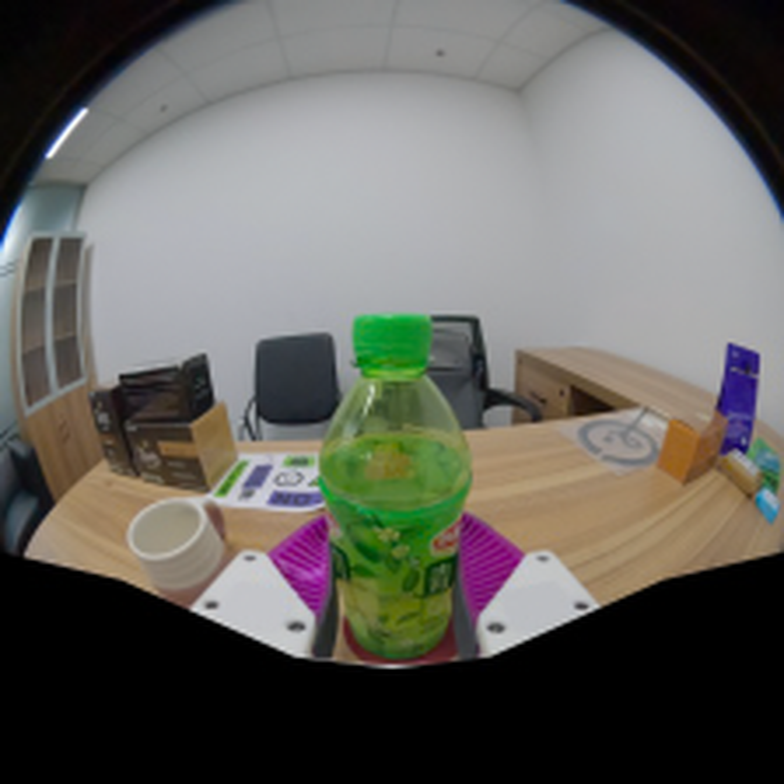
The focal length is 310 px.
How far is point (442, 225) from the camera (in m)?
1.399
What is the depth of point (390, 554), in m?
0.090
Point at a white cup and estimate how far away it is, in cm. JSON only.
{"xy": [166, 533], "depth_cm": 17.6}
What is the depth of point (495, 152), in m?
1.279
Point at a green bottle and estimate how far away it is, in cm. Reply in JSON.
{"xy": [397, 460], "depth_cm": 8.8}
